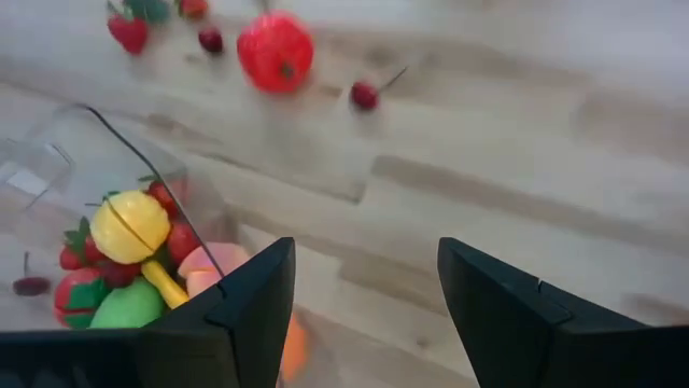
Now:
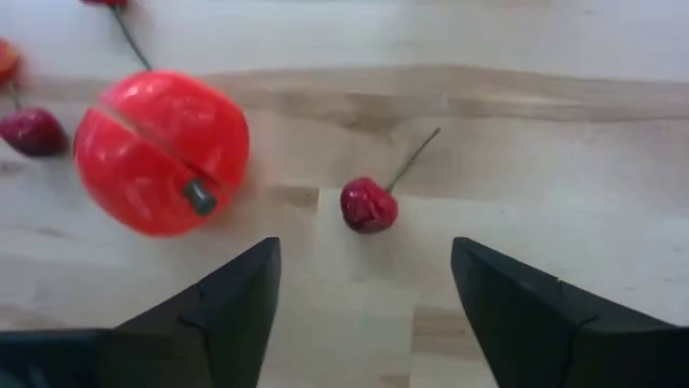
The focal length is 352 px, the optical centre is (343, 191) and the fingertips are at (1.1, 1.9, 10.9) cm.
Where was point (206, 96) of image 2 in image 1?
[295, 29]
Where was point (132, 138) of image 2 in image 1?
[264, 41]
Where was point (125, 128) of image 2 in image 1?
[261, 37]
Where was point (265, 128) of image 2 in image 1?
[322, 56]
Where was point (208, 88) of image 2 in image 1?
[297, 26]
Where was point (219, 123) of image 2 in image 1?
[300, 41]
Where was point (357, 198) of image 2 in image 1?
[359, 89]
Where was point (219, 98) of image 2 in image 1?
[301, 31]
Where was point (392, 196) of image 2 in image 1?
[378, 94]
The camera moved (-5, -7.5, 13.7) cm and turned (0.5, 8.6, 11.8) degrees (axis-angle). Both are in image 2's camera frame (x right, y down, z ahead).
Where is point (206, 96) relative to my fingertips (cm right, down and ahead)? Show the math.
In image 1: (295, 29)
Lens distortion: small
Corrected for the turn = (295, 29) rotated by (-0.5, -8.6, -11.8) degrees = (207, 46)
Disparity in y = 46 − 96 = -50 px
Pixels from centre = 46 − 191 = -145 px
Depth = (focal length × move down − pixels from centre × move ahead) / disparity = (352 × (-7.5) − (-145) × 13.7) / (-50) = (-2640 − (-1986.5)) / (-50) = -653.5 / (-50) = 13.1 cm
Right of the camera = (x − centre x) × depth / focal length = (206 − 343) × 13.1 / 352 = -5.1 cm
Down from the camera = (y − centre y) × depth / focal length = (96 − 191) × 13.1 / 352 = -3.5 cm
From the fingertips = (right, down, depth) − fingertips = (-5.1, -3.5, 13.1) − (1.1, 1.9, 10.9) = (-6.2, -5.4, 2.2) cm
Between the fingers? no
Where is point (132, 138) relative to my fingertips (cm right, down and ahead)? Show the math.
In image 1: (264, 41)
Lens distortion: small
Corrected for the turn = (264, 41) rotated by (-0.5, -8.6, -11.8) degrees = (176, 63)
Disparity in y = 63 − 138 = -75 px
Pixels from centre = 63 − 191 = -128 px
Depth = (focal length × move down − pixels from centre × move ahead) / disparity = (352 × (-7.5) − (-128) × 13.7) / (-75) = (-2640 − (-1753.6)) / (-75) = -886.4 / (-75) = 11.8 cm
Right of the camera = (x − centre x) × depth / focal length = (132 − 343) × 11.8 / 352 = -7.1 cm
Down from the camera = (y − centre y) × depth / focal length = (138 − 191) × 11.8 / 352 = -1.8 cm
From the fingertips = (right, down, depth) − fingertips = (-7.1, -1.8, 11.8) − (1.1, 1.9, 10.9) = (-8.2, -3.7, 0.9) cm
Between the fingers? no
